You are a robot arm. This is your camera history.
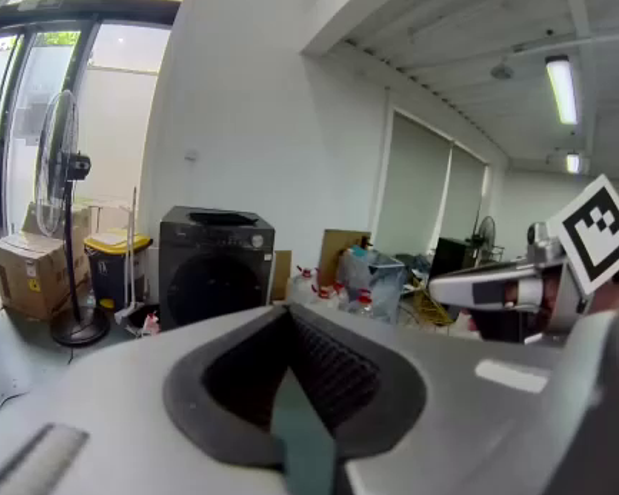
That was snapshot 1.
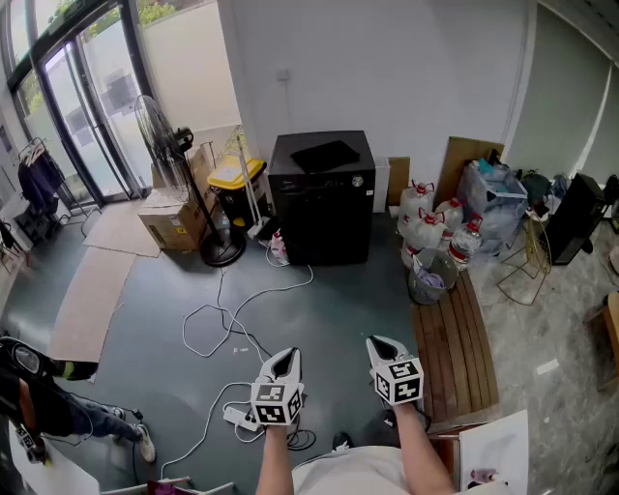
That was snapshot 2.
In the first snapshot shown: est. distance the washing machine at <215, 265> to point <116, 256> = 0.779 metres
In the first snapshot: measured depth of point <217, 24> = 1.087 metres
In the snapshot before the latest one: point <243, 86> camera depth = 1.393 metres
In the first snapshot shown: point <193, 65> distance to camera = 1.152 metres
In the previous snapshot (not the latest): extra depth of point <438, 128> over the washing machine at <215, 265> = 1.693 metres
